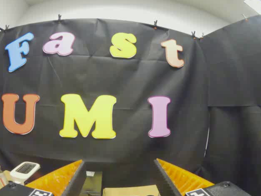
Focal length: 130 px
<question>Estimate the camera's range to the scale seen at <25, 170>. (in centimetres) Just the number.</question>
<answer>45.3</answer>
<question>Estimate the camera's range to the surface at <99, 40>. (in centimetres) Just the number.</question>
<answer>88.0</answer>
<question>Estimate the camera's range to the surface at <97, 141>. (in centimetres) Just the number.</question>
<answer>77.4</answer>
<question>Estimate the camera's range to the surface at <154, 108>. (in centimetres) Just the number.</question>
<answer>87.1</answer>
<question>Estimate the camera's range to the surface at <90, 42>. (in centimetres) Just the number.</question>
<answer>86.5</answer>
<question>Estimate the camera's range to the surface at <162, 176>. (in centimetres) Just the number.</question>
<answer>10.2</answer>
